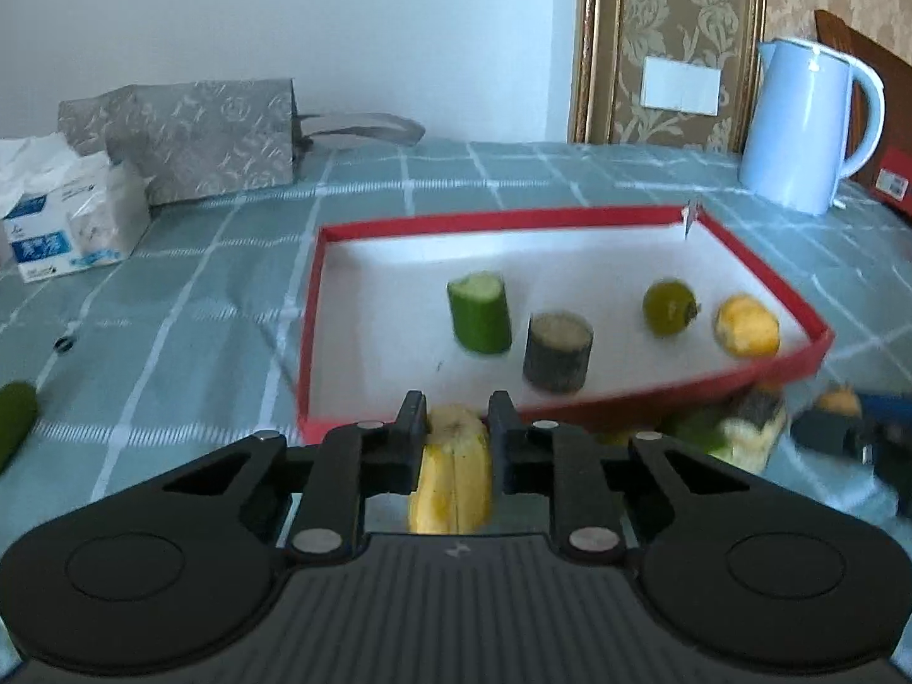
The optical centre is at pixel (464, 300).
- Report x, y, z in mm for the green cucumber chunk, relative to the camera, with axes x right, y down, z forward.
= 13, 12, 252
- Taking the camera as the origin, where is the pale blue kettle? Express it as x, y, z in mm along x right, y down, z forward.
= 454, -216, 470
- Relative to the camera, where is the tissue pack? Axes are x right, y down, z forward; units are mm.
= -342, -64, 302
